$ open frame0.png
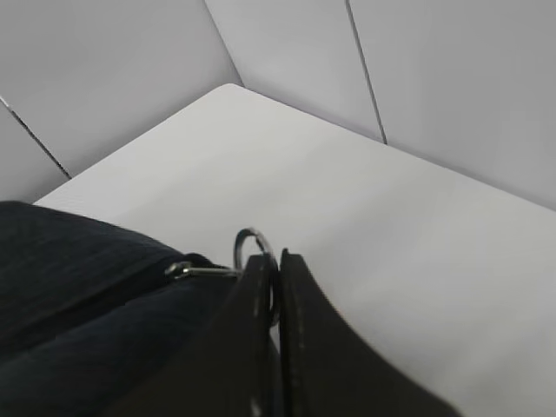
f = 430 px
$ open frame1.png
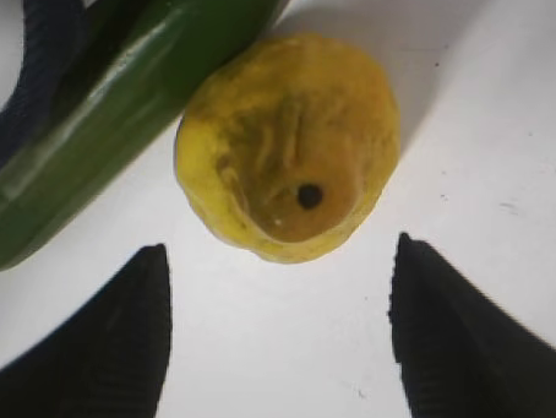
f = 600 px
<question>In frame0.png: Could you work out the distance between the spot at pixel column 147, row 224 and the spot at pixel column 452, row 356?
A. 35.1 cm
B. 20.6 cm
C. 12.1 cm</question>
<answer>A. 35.1 cm</answer>
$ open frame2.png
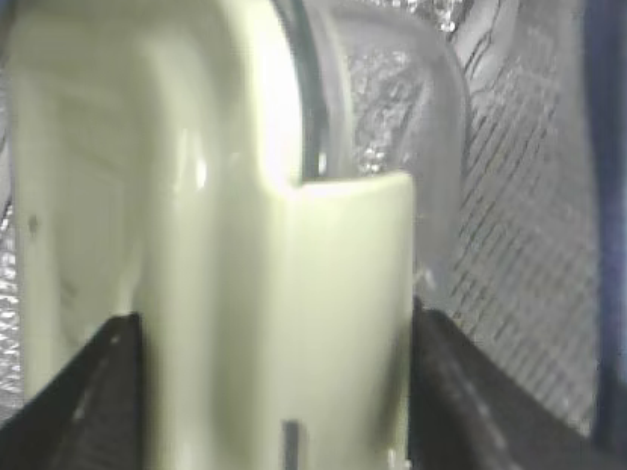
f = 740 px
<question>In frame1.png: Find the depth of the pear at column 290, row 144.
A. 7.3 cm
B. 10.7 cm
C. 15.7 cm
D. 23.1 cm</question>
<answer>C. 15.7 cm</answer>
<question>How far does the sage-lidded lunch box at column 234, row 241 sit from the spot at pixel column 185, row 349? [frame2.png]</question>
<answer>1.9 cm</answer>
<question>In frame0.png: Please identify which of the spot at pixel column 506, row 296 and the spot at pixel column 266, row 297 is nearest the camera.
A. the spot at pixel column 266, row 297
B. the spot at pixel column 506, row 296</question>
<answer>A. the spot at pixel column 266, row 297</answer>
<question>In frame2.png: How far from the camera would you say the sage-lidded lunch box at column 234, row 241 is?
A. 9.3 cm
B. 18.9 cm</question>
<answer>A. 9.3 cm</answer>
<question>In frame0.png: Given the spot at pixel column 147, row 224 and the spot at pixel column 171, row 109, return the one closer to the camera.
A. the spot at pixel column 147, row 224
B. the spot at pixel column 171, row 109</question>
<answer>A. the spot at pixel column 147, row 224</answer>
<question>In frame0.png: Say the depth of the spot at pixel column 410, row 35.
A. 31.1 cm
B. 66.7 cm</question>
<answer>A. 31.1 cm</answer>
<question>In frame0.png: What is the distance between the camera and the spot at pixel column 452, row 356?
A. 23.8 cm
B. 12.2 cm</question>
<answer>A. 23.8 cm</answer>
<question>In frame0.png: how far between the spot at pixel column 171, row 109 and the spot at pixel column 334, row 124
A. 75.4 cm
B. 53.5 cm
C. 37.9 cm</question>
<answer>C. 37.9 cm</answer>
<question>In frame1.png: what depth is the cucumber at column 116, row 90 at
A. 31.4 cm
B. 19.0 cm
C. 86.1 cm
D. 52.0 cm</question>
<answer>B. 19.0 cm</answer>
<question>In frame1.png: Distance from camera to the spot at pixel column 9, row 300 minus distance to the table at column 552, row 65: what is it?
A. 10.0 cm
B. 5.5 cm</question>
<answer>A. 10.0 cm</answer>
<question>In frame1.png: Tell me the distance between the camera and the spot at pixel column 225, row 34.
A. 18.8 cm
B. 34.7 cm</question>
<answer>A. 18.8 cm</answer>
